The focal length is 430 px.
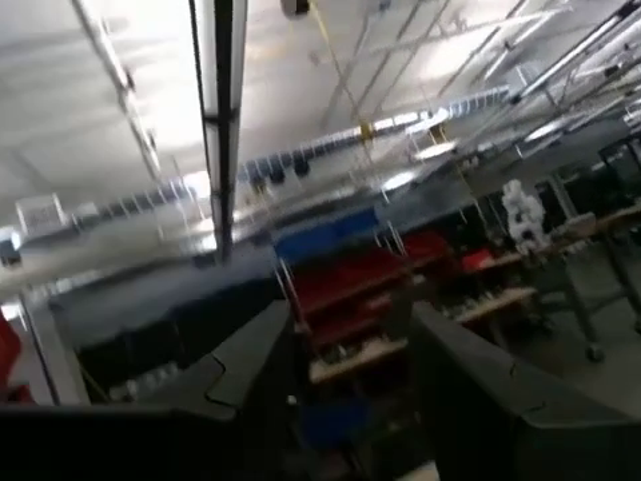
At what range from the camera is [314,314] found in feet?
12.71

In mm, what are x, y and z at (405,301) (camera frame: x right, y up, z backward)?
(681, -489, -3489)

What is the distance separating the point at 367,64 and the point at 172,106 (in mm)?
1607

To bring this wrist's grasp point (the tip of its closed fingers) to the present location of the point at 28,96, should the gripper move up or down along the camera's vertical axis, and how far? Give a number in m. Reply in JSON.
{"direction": "up", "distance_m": 0.938}

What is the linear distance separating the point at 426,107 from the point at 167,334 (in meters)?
3.55

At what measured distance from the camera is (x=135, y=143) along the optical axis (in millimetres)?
3447

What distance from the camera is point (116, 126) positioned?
321.1 centimetres

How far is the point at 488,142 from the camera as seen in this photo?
4.99m

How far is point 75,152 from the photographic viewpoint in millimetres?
3291

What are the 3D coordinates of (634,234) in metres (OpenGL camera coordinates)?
(4.104, 0.078, -5.689)

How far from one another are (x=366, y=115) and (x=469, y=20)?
1.17 metres

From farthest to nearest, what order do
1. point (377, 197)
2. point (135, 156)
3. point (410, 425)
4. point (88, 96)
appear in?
point (377, 197) > point (135, 156) > point (88, 96) > point (410, 425)

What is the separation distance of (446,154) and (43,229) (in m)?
4.18

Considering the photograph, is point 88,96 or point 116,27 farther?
point 88,96

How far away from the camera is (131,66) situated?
279.0 cm

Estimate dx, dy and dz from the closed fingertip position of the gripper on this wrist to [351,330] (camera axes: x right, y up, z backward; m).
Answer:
(0.268, -0.774, -3.696)

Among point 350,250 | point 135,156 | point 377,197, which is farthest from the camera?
point 377,197

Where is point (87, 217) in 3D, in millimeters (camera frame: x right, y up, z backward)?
(-2153, 216, -3919)

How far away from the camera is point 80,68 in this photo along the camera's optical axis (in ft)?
8.72

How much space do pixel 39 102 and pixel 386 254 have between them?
307.8 centimetres

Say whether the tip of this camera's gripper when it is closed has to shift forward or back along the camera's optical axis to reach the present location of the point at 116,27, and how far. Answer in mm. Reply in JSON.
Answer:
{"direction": "forward", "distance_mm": 2390}

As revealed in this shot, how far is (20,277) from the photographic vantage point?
3904 mm

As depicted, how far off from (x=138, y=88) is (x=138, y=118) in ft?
0.99

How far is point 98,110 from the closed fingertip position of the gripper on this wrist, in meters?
3.43

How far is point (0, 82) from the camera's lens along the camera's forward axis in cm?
253.9

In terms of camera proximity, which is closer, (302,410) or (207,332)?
(302,410)

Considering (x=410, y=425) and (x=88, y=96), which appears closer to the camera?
(x=410, y=425)
